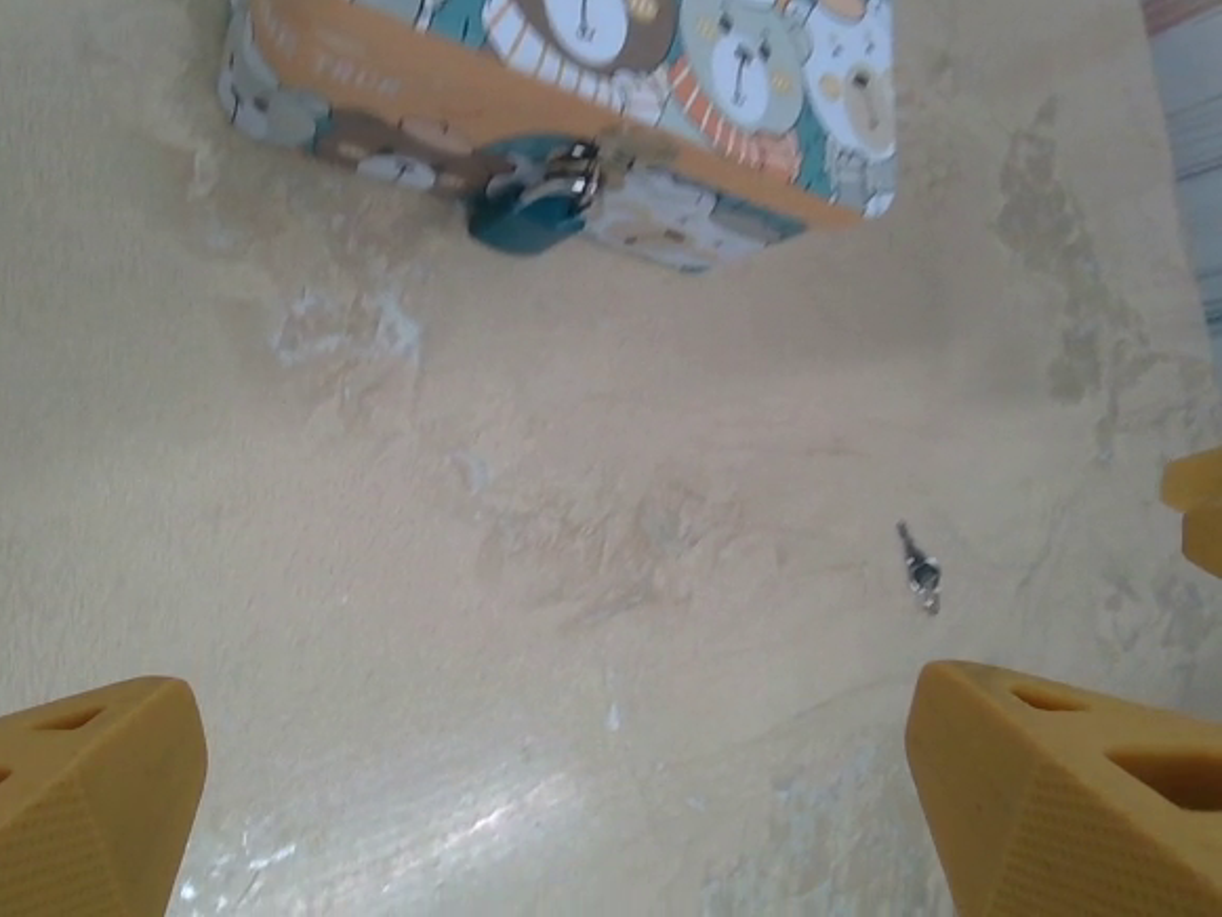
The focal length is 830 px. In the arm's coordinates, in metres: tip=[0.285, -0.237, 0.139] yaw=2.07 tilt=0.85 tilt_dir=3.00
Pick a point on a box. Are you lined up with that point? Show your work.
Box: at (434, 49)
Going straight down, the gripper lands at: (261, 640)
Error right in the image ≈ 0.007 m
Error up in the image ≈ 0.118 m
Image right, in the arm's axes = (cos(yaw), sin(yaw)) = (cos(2.07), sin(2.07)) = (-0.479, 0.878)
Image up, in the arm's axes = (-sin(yaw), cos(yaw)) = (-0.878, -0.479)
Move = error right × image right + error up × image up = 0.007 × (-0.479, 0.878) + 0.118 × (-0.878, -0.479) = (-0.107, -0.050) m
Target = tip + move = (0.285, -0.237) + (-0.107, -0.050) = (0.178, -0.287) m
Length of the move = √((-0.107)² + (-0.050)²) = 0.118 m
Lined up (within 0.02 m)? 0.118 ≥ 0.02, so no
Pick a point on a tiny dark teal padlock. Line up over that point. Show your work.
Tiny dark teal padlock: at (522, 217)
Going straight down, the gripper lands at: (261, 640)
Error right in the image ≈ 0.056 m
Error up in the image ≈ 0.111 m
Image right, in the arm's axes = (cos(yaw), sin(yaw)) = (cos(2.07), sin(2.07)) = (-0.479, 0.878)
Image up, in the arm's axes = (-sin(yaw), cos(yaw)) = (-0.878, -0.479)
Move = error right × image right + error up × image up = 0.056 × (-0.479, 0.878) + 0.111 × (-0.878, -0.479) = (-0.124, -0.004) m
Target = tip + move = (0.285, -0.237) + (-0.124, -0.004) = (0.161, -0.241) m
Length of the move = √((-0.124)² + (-0.004)²) = 0.124 m
Lined up to begin with (within 0.02 m)? 0.124 ≥ 0.02, so no
